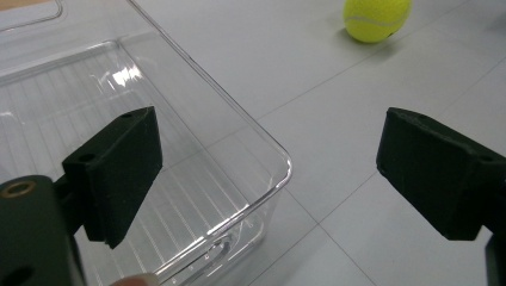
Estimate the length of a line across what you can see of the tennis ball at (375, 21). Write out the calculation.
True size: about 5.7 cm
Edges: (345, 21), (403, 21)
Size in the image = 403 - 345 = 58 px
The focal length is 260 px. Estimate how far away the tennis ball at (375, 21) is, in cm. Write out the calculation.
Distance from the camera = focal length * true size / size in the image = 260 * 5.7 / 58 = 25.6 cm
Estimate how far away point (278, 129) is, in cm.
20.8
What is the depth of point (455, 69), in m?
0.276
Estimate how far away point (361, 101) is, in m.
0.235
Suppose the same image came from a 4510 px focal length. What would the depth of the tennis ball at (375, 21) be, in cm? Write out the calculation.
Distance from the camera = focal length * true size / size in the image = 4510 * 5.7 / 58 = 443.2 cm
